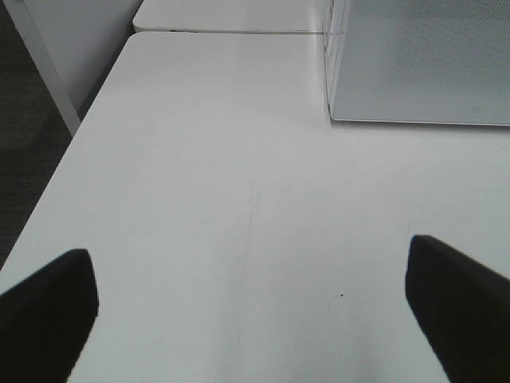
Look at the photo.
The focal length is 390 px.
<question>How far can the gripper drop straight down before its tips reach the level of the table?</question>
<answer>24.9 cm</answer>
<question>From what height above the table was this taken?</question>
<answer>36.0 cm</answer>
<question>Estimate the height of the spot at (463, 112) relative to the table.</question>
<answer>3.1 cm</answer>
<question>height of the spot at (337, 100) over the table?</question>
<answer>4.7 cm</answer>
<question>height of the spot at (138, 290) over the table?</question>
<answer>0.0 cm</answer>
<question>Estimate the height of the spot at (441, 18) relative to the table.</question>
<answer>15.4 cm</answer>
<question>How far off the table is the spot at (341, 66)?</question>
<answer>9.5 cm</answer>
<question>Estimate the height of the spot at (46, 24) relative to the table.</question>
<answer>10.4 cm</answer>
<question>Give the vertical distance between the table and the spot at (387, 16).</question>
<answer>15.7 cm</answer>
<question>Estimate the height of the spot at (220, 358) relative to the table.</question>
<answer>0.0 cm</answer>
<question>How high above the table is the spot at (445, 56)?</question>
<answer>11.0 cm</answer>
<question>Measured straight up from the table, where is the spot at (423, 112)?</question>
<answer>3.0 cm</answer>
